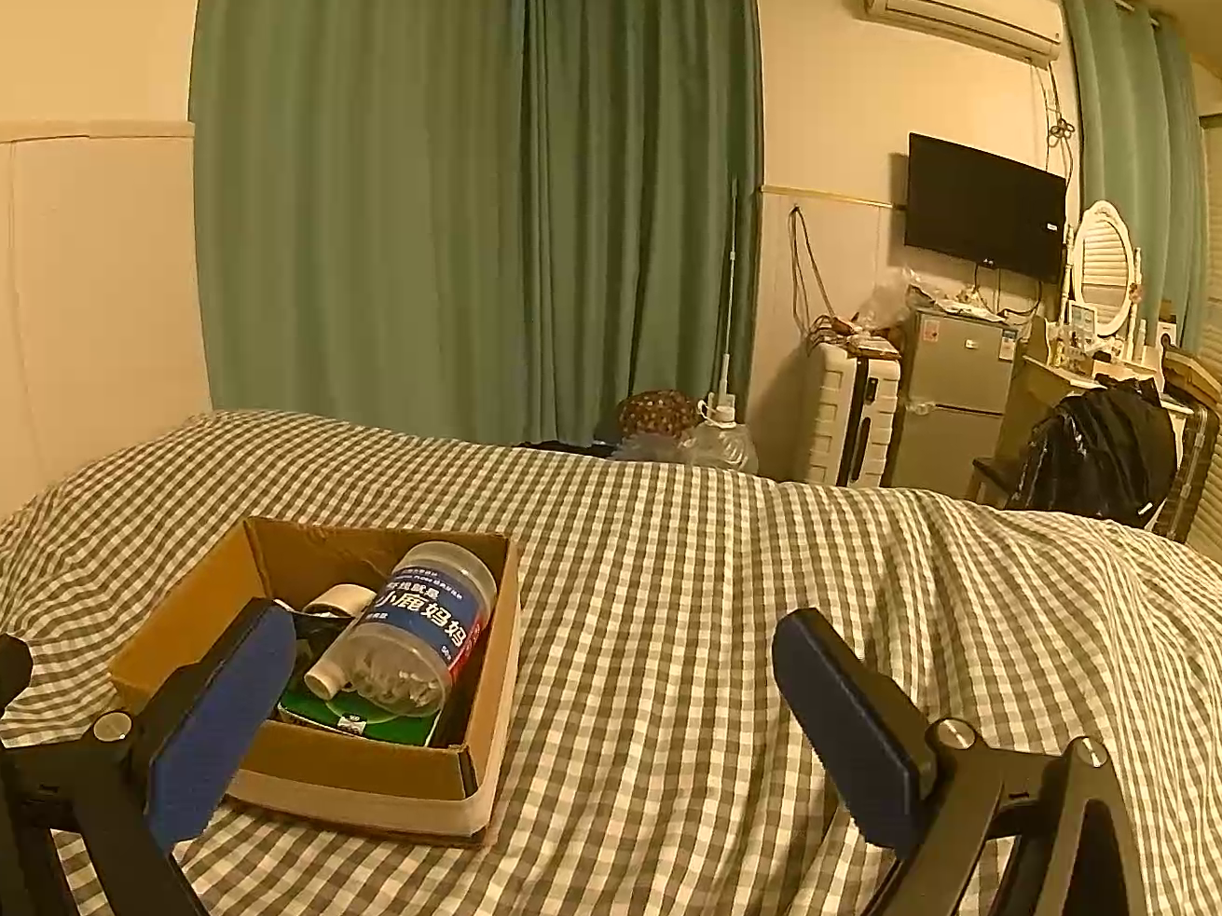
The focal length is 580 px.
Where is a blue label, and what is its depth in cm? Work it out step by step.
Location: (431, 604)
Opposite edges: (386, 584), (475, 639)
Apparent size = √((475 - 386)² + (639 - 584)²) = 105 px
True size ≈ 5.3 cm
Depth = focal length × true size / apparent size = 580 × 5.3 / 105 = 29.3 cm
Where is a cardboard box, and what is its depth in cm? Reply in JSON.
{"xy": [435, 793], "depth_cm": 23.1}
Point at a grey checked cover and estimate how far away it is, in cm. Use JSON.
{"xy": [674, 865], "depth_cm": 23.3}
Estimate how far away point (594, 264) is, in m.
2.186
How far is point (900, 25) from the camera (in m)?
1.426
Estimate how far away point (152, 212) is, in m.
0.663
